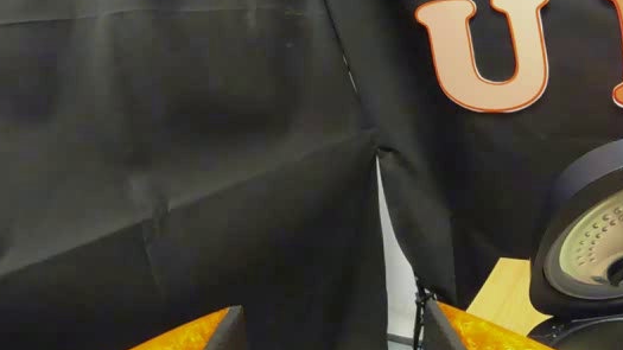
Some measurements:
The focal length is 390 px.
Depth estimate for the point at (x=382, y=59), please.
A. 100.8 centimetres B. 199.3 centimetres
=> A
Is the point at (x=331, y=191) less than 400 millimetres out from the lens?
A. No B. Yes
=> A
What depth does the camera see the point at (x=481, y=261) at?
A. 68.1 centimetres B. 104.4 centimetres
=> B
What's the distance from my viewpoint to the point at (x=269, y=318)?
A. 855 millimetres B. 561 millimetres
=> A
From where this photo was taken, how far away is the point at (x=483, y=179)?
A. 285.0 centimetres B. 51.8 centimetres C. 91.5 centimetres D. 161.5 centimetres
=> C
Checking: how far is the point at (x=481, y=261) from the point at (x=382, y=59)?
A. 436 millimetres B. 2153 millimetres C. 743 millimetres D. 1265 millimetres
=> C
